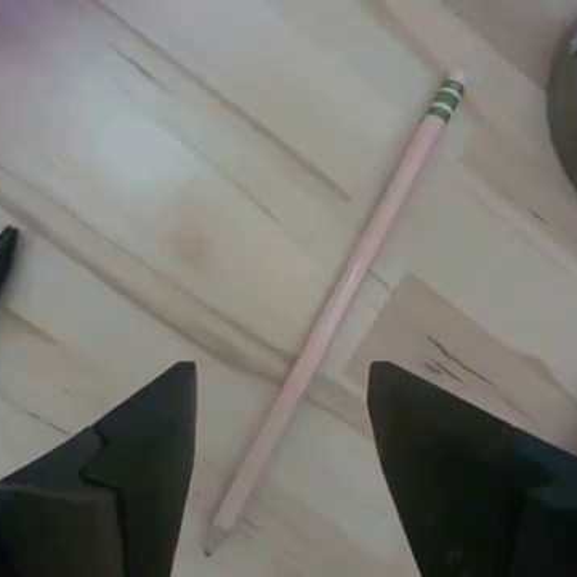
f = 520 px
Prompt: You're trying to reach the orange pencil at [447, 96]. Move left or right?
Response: right

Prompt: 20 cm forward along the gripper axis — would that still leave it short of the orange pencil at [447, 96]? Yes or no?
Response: no

